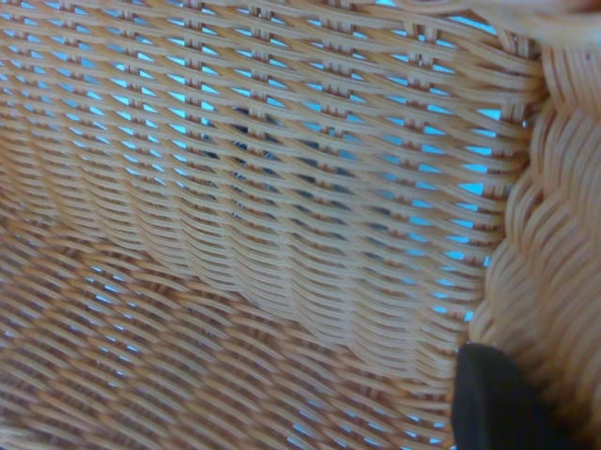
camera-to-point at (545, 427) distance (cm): 9
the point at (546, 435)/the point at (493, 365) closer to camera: point at (546, 435)
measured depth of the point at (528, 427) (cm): 9
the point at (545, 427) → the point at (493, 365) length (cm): 2
